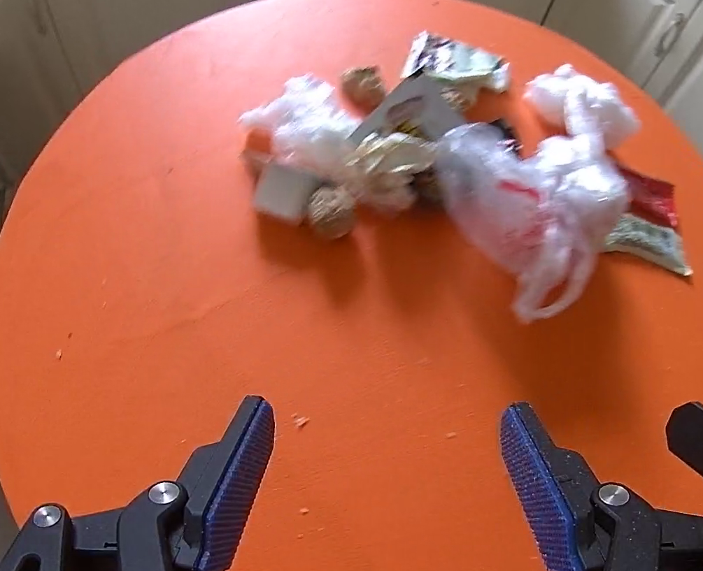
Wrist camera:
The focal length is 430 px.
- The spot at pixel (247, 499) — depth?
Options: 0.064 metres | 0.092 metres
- 0.092 metres
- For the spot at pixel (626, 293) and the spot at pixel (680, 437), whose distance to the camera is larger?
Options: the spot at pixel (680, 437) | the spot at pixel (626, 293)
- the spot at pixel (626, 293)
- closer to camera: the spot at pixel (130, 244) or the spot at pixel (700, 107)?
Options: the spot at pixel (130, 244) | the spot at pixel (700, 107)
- the spot at pixel (130, 244)
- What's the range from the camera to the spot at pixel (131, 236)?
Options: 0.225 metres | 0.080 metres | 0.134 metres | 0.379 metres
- 0.225 metres
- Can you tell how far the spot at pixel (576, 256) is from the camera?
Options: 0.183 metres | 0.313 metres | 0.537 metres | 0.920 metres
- 0.183 metres
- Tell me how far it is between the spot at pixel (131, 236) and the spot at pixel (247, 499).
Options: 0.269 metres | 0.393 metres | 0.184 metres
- 0.184 metres
